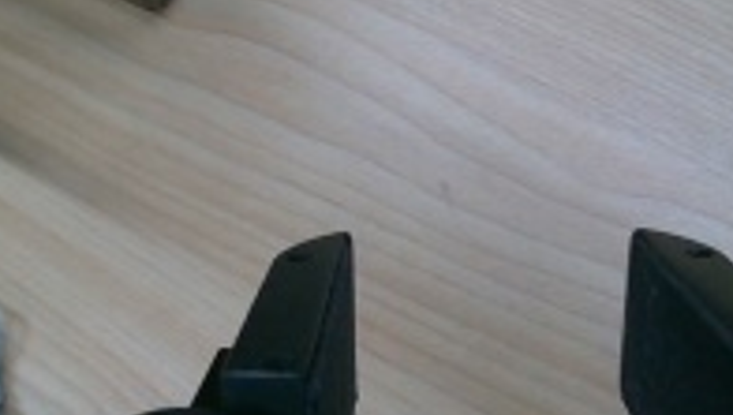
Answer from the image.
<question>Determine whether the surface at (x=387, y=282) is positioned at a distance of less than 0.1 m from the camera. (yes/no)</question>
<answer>no</answer>
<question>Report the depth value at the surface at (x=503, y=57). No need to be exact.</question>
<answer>about 0.23 m</answer>
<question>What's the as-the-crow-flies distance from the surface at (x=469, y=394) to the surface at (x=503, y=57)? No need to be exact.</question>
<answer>about 0.09 m</answer>
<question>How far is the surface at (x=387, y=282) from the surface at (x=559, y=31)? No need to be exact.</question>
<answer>about 0.09 m</answer>
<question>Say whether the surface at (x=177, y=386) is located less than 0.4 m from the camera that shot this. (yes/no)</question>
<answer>yes</answer>
